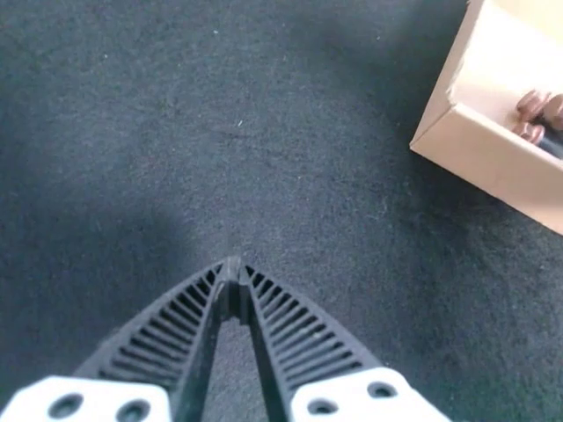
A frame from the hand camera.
[request] Estimate the distance between the camera and the point at column 27, row 163. I need it in centimetres.
[reply] 16.9 centimetres
[request] Say whether the point at column 342, row 288 is located less than 7 centimetres from the camera that shot this.
[reply] no
[request] Depth check: is the point at column 481, row 407 in front of the point at column 281, row 53 from the camera's point of view?
[reply] yes
[request] How much distance separates the camera from the point at column 510, row 24 (centimetres)?
[reply] 25.6 centimetres
[request] Guess how far the point at column 466, row 258 is from the lens. I need it in centimetres.
[reply] 18.8 centimetres
[request] Checking: how far is the point at column 485, row 372 from my camera right now (centimetres)?
[reply] 16.9 centimetres
